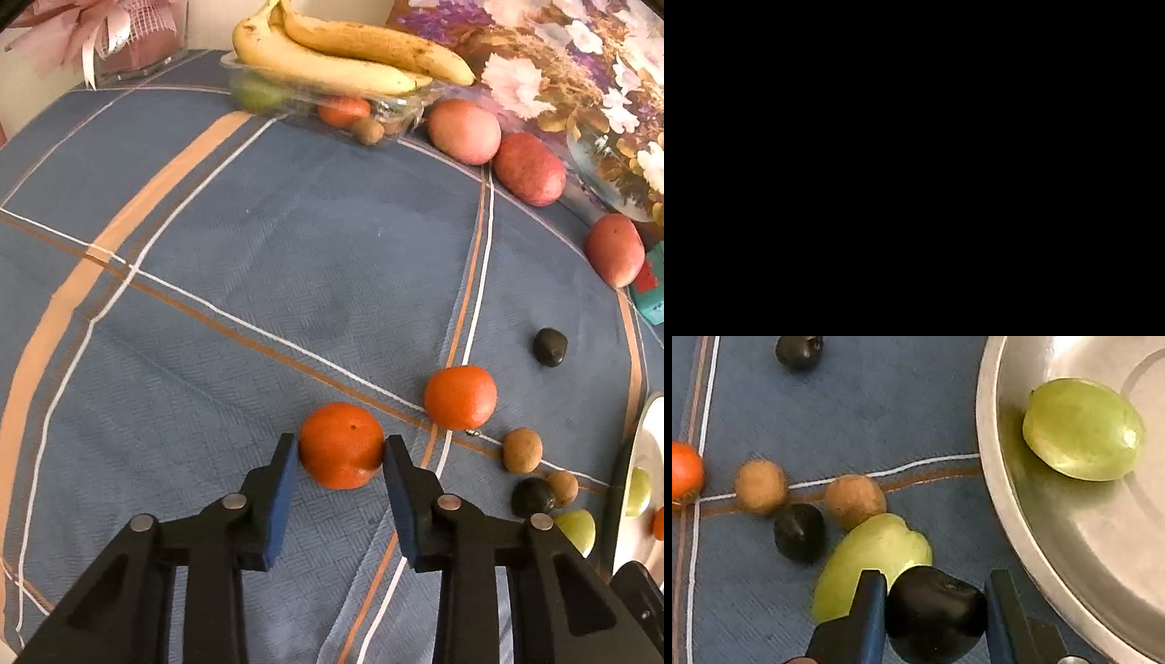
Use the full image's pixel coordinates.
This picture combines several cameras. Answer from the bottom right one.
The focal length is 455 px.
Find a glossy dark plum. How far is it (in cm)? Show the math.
Location: (937, 616)
Edge pixels: (886, 598), (978, 641)
Apparent size = sqrt((978 - 886)^2 + (641 - 598)^2) = 102 px
Actual size ≈ 2.5 cm
Distance from the camera = focal length * actual size / apparent size = 455 * 2.5 / 102 = 11.2 cm
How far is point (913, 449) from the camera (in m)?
0.20
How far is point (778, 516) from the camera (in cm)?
18.7
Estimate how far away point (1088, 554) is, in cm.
17.0
